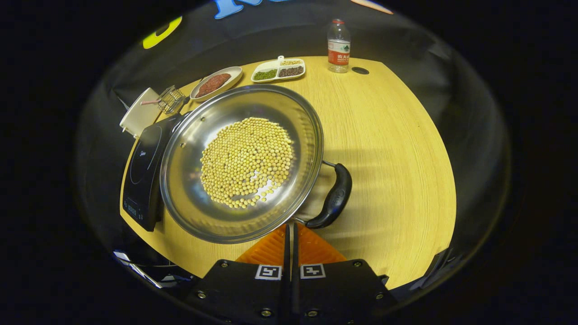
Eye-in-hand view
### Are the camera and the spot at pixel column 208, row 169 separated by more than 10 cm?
Yes

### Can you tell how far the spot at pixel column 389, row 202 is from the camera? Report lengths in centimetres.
Approximately 17.9 cm

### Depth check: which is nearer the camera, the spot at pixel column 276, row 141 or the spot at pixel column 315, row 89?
The spot at pixel column 276, row 141

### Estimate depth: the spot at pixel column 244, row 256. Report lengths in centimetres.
Approximately 8.1 cm

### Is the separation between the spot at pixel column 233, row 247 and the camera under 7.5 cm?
No

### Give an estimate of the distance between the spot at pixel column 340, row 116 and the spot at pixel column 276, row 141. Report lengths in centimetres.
Approximately 14.3 cm

